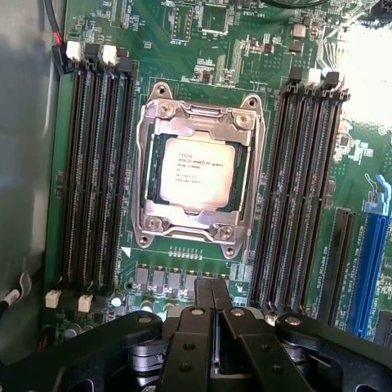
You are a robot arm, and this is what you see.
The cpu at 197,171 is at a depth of 19 centimetres.
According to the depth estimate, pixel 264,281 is 21 centimetres from the camera.
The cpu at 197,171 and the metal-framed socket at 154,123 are 4 centimetres apart.
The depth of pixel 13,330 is 18 centimetres.
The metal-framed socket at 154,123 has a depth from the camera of 19 centimetres.
